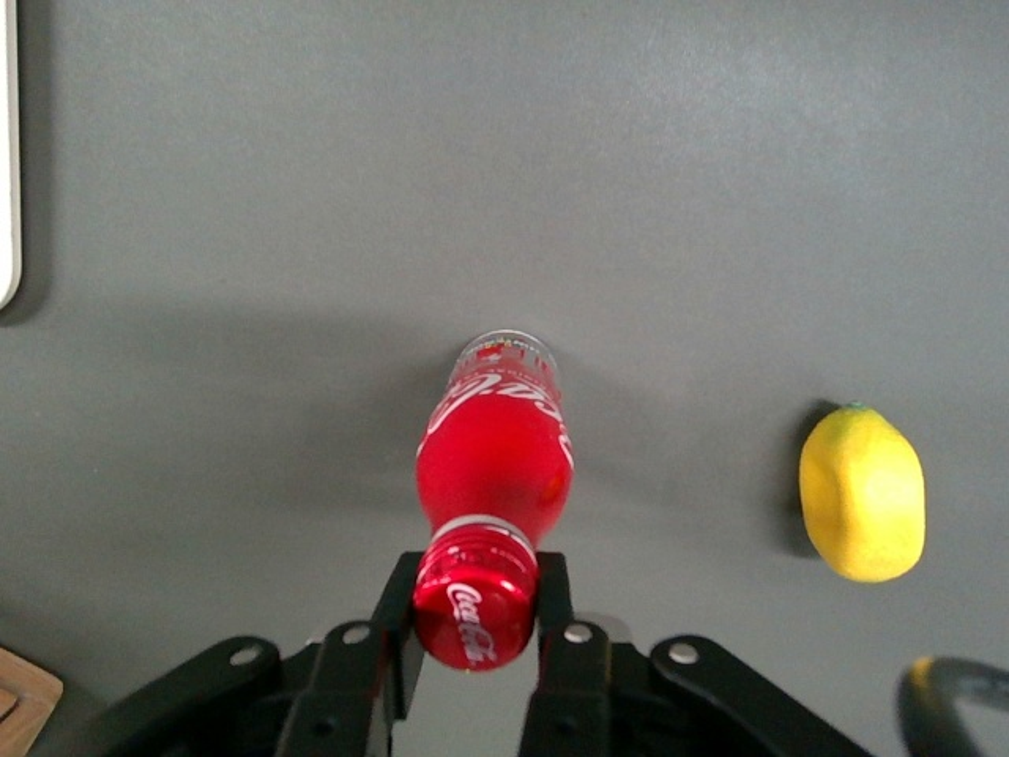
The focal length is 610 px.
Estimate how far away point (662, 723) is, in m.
0.097
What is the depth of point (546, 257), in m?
0.283
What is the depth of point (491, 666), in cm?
12.3
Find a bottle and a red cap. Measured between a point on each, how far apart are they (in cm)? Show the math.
Bottle: pixel (495, 464), depth ~ 16.1 cm
Red cap: pixel (475, 592), depth ~ 11.8 cm
Offset in the image plane ~ 1.9 cm
Depth offset = 16.1 - 11.8 = 4.3 cm
Straight-line distance = sqrt(offset in the image plane**2 + depth offset**2) = sqrt(1.9**2 + 4.3**2) = 4.7 cm
